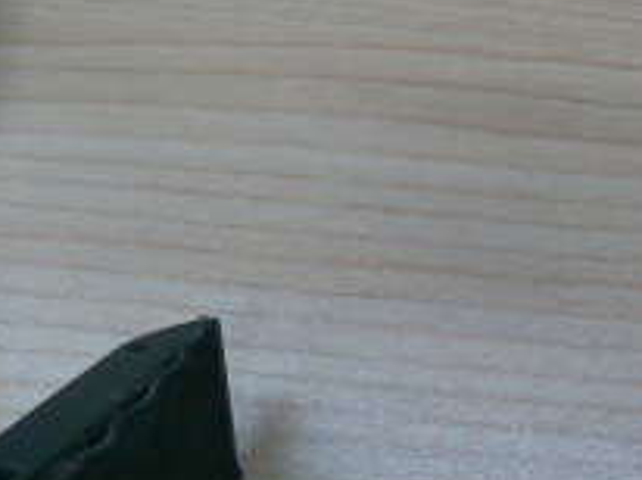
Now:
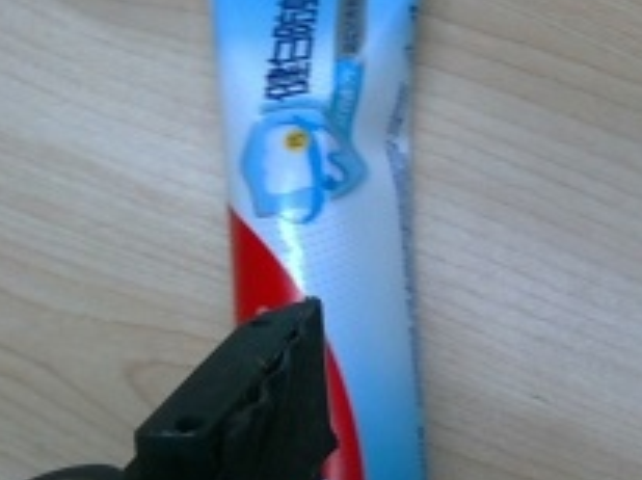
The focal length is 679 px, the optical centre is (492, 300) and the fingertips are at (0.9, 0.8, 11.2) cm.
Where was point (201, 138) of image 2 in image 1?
out of view
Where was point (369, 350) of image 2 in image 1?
out of view
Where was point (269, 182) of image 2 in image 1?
out of view
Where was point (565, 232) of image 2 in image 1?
[202, 254]
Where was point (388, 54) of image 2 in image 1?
out of view
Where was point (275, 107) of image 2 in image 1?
out of view
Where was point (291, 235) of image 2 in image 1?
out of view
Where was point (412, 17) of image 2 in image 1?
out of view
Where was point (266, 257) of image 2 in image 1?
out of view
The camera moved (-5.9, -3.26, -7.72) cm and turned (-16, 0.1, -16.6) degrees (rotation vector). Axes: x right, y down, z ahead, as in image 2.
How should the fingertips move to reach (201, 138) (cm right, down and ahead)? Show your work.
Match in image 1: out of view, so can't triangulate
Depth ≈ 17.7 cm
Right of the camera = (x - centre x) * depth / focal length = (201 - 492) * 17.7 / 679 = -7.6 cm
Down from the camera = (y - centre y) * depth / focal length = (138 - 300) * 17.7 / 679 = -4.2 cm
Offset = (right, down, depth) - fingertips = (-7.6, -4.2, 17.7) - (0.9, 0.8, 11.2) = (-8.5, -5.0, 6.5) cm
Between the fingers? no
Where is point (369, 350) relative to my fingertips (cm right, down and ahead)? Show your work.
Match in image 1: out of view, so can't triangulate
Depth ≈ 14.8 cm
Right of the camera = (x - centre x) * depth / focal length = (369 - 492) * 14.8 / 679 = -2.7 cm
Down from the camera = (y - centre y) * depth / focal length = (350 - 300) * 14.8 / 679 = 1.1 cm
Offset = (right, down, depth) - fingertips = (-2.7, 1.1, 14.8) - (0.9, 0.8, 11.2) = (-3.6, 0.3, 3.6) cm
Between the fingers? no
